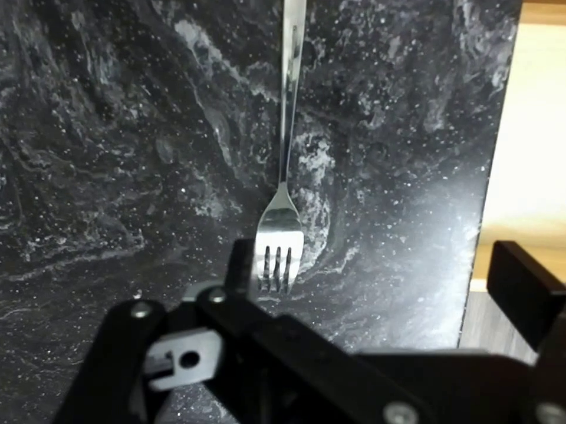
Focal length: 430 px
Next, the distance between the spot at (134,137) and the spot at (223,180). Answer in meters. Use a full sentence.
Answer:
The actual distance between the spot at (134,137) and the spot at (223,180) is close to 0.06 meters.
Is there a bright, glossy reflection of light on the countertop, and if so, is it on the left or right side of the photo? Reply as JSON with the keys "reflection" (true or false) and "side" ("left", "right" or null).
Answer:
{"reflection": true, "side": "right"}
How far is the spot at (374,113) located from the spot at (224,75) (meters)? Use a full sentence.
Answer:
The estimated distance from the spot at (224,75) to the spot at (374,113) is 0.09 meters.
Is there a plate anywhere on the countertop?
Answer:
No, there isn't.
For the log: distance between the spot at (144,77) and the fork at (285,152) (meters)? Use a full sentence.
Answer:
As the crow flies, the spot at (144,77) to the fork at (285,152) is 0.09 meters.
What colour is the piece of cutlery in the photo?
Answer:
The cutlery is silver.
